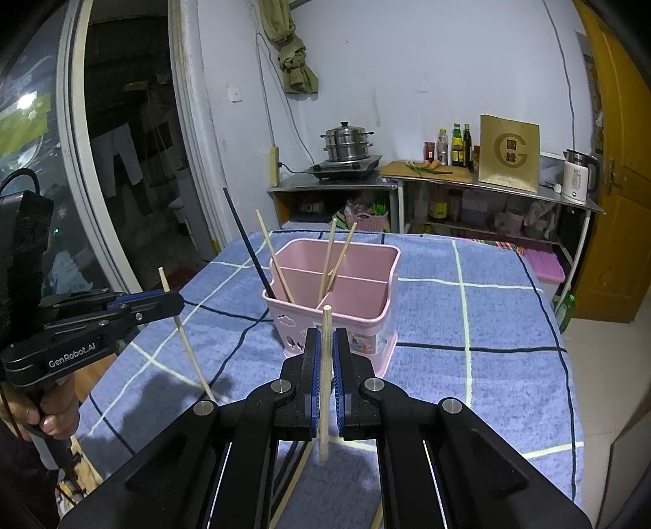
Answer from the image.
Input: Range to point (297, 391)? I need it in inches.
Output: 3.0 in
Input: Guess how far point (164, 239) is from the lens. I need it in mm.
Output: 2962 mm
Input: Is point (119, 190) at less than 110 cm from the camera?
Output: no
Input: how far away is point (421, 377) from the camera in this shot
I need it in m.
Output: 0.274 m
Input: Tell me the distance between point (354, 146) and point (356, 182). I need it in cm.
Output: 24.1 cm
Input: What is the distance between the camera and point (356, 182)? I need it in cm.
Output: 116.4 cm
